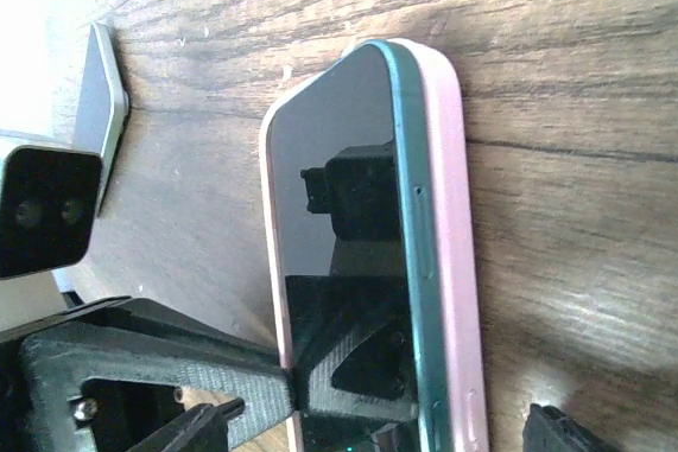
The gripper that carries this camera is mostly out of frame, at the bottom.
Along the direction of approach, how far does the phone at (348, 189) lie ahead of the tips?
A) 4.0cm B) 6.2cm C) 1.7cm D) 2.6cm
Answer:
A)
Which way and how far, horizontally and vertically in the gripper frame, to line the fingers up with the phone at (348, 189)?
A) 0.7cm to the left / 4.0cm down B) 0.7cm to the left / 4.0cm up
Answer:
B)
